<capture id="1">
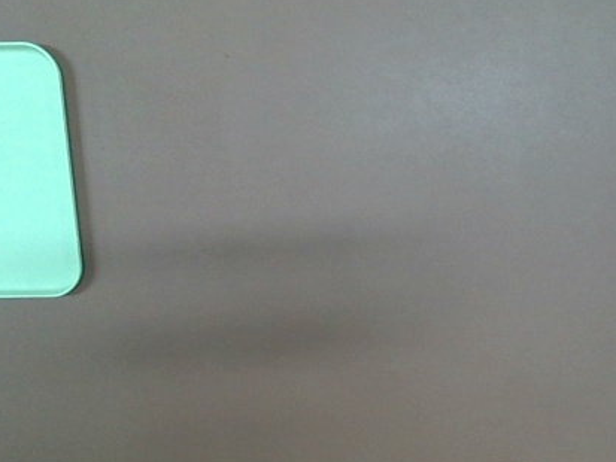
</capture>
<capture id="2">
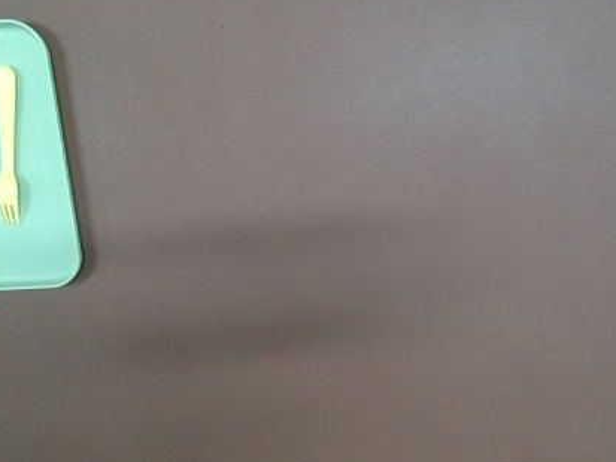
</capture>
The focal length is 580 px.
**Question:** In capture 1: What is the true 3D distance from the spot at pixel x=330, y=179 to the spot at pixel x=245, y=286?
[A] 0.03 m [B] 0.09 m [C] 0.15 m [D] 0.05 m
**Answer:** C

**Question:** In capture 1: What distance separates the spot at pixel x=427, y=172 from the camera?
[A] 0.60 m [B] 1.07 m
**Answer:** A

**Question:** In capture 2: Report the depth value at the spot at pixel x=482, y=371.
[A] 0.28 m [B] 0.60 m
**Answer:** B

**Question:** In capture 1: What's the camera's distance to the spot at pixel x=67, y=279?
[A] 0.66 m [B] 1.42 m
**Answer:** A

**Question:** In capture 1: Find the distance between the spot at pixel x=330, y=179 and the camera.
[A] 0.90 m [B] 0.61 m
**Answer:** B

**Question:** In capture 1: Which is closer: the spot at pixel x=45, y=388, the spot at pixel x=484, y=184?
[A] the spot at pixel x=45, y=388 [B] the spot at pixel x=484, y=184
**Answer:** B

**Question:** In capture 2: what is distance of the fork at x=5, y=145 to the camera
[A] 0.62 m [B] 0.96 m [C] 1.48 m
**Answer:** A

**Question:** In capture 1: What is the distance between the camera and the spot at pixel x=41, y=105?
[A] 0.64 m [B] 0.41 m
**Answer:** A

